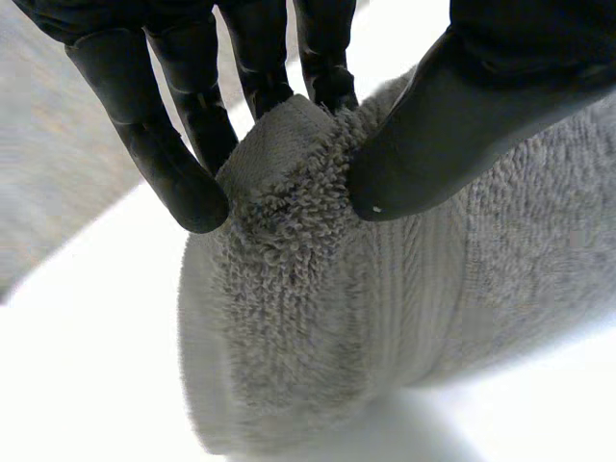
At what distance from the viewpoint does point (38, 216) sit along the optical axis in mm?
571

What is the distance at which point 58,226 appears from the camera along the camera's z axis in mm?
590

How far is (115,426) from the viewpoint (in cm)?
32.0

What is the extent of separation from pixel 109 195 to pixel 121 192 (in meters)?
0.020

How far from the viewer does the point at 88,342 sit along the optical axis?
40.8cm

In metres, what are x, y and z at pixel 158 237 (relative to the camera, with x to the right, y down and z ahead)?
(-0.198, 0.004, 0.495)

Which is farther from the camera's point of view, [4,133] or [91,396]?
[4,133]

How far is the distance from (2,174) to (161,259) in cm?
28.7

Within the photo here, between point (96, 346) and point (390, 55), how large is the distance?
0.541 metres

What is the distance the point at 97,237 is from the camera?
57.6 centimetres

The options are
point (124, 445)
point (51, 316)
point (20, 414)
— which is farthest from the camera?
point (51, 316)

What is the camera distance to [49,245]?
0.593 m

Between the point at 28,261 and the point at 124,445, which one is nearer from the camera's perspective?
the point at 124,445

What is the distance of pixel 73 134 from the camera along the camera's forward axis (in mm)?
555

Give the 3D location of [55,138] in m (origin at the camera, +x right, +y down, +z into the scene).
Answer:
(-0.369, -0.140, 0.545)

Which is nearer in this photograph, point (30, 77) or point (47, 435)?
point (47, 435)

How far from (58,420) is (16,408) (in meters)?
0.071

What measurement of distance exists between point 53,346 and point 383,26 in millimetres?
665

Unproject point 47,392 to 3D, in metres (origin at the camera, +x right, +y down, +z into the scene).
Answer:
(-0.265, 0.161, 0.380)

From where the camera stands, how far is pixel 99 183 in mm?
597

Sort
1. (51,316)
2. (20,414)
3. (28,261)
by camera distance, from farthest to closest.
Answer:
(28,261) → (51,316) → (20,414)

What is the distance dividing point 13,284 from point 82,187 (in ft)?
0.614

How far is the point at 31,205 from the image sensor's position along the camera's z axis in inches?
22.06
